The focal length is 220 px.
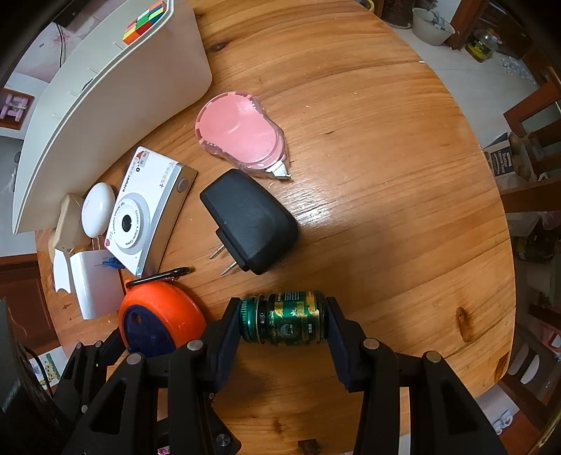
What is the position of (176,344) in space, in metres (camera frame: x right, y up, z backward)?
(-0.064, -0.058, -0.108)

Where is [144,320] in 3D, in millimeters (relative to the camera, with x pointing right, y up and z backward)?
(-88, -46, -112)

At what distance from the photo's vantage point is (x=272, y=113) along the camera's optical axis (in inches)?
4.93

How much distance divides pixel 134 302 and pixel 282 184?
0.12m

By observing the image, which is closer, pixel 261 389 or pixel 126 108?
pixel 126 108

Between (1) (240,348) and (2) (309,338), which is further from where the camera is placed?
(1) (240,348)

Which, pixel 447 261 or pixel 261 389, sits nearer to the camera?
pixel 447 261

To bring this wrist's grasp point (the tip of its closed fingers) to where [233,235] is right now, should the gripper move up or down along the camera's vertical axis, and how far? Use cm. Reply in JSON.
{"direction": "up", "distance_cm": 4.3}

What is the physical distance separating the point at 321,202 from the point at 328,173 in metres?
0.02

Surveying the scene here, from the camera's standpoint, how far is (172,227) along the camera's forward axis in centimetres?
13.9

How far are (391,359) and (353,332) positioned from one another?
2.2cm

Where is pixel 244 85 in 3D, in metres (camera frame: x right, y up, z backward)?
(-0.030, 0.122, -0.127)

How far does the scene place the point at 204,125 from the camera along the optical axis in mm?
118

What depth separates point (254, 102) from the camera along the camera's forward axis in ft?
0.37

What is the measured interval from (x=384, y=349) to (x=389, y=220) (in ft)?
0.26

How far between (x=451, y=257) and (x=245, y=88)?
18.8 centimetres

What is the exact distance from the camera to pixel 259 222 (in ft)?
0.35

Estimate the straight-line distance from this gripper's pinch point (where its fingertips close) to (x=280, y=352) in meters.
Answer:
0.04

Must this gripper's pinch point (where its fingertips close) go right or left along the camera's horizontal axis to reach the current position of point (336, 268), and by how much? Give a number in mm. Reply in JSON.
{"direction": "right", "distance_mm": 30}

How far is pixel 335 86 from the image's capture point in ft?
0.39

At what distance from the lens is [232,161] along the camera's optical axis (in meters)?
0.12

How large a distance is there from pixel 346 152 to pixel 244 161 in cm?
6.2

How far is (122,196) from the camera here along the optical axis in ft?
0.41

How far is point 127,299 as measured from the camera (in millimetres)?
115

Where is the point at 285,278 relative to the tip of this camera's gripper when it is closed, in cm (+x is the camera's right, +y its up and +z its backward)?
(0.0, 1.8, -0.1)
